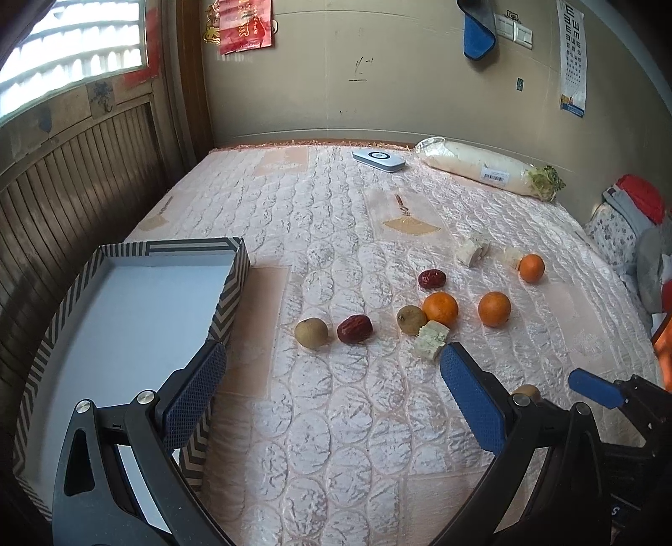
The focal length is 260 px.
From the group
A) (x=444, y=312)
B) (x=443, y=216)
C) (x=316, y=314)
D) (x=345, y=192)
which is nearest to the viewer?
(x=444, y=312)

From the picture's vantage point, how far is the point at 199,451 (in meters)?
0.124

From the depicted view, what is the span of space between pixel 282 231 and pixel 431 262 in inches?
6.92

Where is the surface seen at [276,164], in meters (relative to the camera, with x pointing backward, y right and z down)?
(-0.460, -0.108, -0.212)

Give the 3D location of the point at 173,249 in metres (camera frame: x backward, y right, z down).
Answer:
(-0.248, -0.176, -0.028)

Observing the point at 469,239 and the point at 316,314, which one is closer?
the point at 316,314

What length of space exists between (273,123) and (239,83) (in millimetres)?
174

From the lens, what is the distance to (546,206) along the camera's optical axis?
38.7cm

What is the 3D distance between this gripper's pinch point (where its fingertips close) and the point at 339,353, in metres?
0.069

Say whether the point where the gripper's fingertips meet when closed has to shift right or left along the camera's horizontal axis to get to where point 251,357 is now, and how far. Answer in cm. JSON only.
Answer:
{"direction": "left", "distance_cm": 6.3}

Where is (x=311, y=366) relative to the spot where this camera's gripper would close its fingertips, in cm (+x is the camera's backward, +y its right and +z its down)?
(-5.5, -1.5, 3.4)

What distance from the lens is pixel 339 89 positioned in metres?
0.610

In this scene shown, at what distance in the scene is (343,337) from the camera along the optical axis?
0.635 feet

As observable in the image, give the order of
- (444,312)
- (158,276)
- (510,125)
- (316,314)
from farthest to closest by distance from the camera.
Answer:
(510,125) > (158,276) > (316,314) > (444,312)

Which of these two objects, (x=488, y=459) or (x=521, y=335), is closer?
(x=488, y=459)

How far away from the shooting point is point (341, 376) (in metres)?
0.179

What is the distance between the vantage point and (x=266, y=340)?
0.200m

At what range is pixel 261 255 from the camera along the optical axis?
273mm

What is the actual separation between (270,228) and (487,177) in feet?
1.329

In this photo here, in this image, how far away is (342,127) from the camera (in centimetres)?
69.3

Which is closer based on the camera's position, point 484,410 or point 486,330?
point 484,410

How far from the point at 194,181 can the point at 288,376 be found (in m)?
0.430

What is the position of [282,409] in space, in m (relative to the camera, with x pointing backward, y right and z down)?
(-0.160, -0.034, 0.093)

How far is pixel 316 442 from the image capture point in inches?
5.68

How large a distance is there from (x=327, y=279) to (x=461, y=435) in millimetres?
181

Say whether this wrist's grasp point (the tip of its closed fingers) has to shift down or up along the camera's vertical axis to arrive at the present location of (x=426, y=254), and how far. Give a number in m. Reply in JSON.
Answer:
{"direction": "up", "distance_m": 0.057}

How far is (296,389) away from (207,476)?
0.095 m
